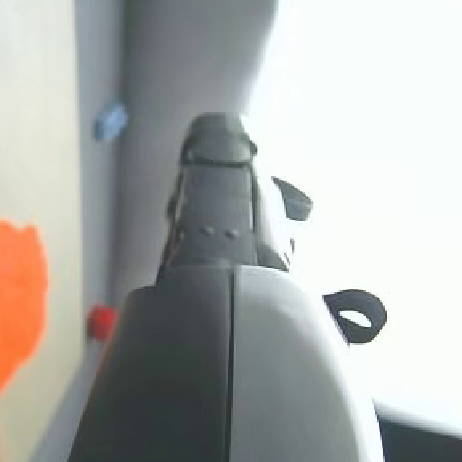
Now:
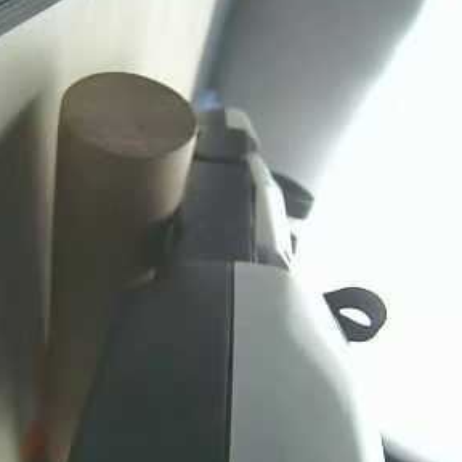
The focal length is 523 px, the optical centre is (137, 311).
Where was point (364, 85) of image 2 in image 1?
[249, 77]
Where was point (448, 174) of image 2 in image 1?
[342, 141]
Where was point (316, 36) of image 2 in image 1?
[198, 43]
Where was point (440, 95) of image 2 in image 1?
[314, 75]
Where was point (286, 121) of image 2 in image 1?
[192, 118]
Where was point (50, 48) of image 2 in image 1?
out of view
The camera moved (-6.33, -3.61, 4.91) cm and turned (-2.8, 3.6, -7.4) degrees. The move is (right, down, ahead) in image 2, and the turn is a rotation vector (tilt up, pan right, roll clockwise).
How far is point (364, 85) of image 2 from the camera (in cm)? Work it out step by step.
Same point in image 1: (249, 77)
Lens distortion: small
Corrected for the turn = (249, 77) rotated by (2.8, -3.6, 7.4) degrees = (248, 64)
Disparity in x = 248 - 364 = -116 px
Pixels from centre = 248 - 137 = 111 px
Depth = (focal length · move right - pixels from centre · move ahead) / disparity = (523 · (-6.33) - 111 · 4.91) / (-116) = (-3310.59 - 545.01) / (-116) = -3855.6 / (-116) = 33.2 cm
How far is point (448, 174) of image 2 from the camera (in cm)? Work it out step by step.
Same point in image 1: (342, 141)
Lens distortion: too large to triangulate
Depth ≈ 34.8 cm
